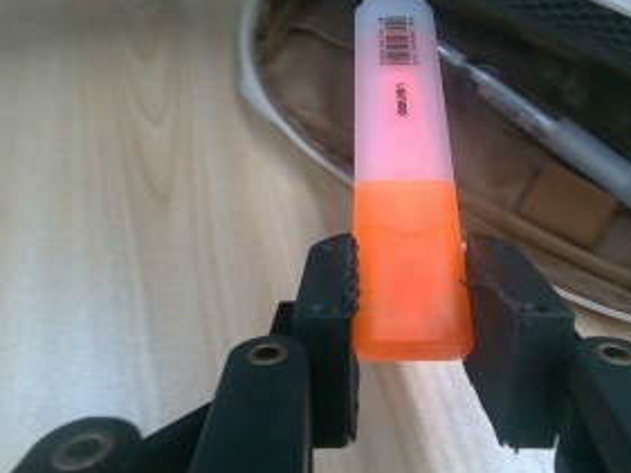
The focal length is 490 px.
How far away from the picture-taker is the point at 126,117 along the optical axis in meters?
0.211

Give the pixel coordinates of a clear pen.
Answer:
(564,135)

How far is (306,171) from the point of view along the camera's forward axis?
0.189 metres

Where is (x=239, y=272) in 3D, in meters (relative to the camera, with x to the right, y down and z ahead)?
(-0.026, 0.012, 0.172)

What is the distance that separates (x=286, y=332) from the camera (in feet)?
0.245

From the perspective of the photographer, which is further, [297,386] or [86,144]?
[86,144]

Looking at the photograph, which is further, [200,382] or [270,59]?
[270,59]

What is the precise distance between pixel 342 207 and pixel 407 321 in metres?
0.103

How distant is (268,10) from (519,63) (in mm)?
105

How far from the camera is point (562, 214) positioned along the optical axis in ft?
0.524

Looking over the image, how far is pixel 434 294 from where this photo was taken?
0.269 ft

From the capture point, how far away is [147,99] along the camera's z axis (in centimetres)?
21.6

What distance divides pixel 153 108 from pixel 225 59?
0.039 m

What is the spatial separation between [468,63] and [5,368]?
19.5 cm

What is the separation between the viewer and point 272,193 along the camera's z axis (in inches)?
7.31

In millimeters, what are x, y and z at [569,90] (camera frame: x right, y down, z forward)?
(101, -58, 186)

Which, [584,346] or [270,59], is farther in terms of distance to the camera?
[270,59]

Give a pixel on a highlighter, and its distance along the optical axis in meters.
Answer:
(405, 146), 0.100 meters

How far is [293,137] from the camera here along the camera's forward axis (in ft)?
0.588
